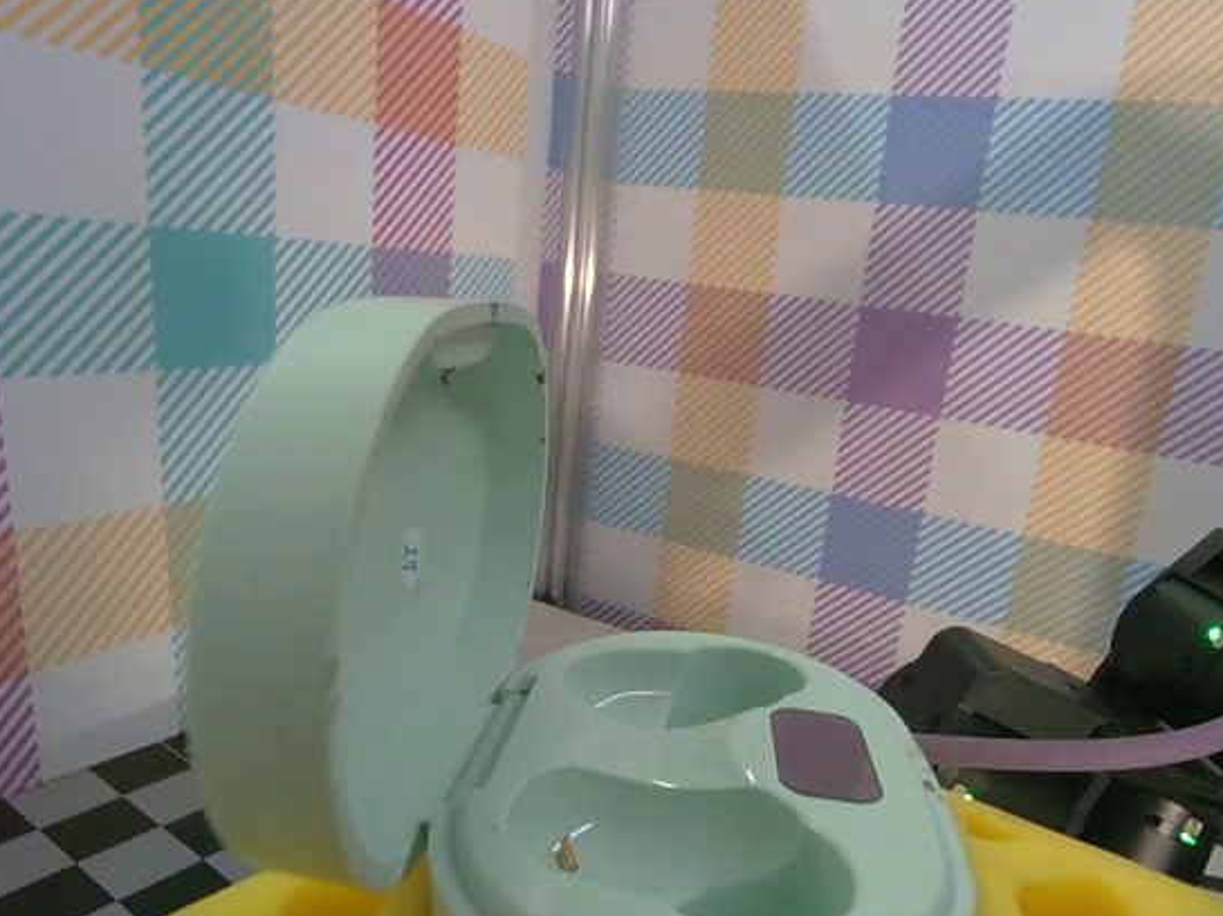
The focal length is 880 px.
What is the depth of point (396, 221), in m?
0.700
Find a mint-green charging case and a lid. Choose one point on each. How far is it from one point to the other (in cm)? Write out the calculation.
Mint-green charging case: at (690, 840), depth ≈ 8.0 cm
Lid: at (335, 631), depth ≈ 6.0 cm
Gap in the image plane ≈ 3.2 cm
Depth gap = 8.0 − 6.0 = 2.0 cm
Distance = √(gap in the image plane² + depth gap²) = √(3.2² + 2.0²) = 3.8 cm
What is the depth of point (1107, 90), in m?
0.679
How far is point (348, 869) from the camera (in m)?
0.066
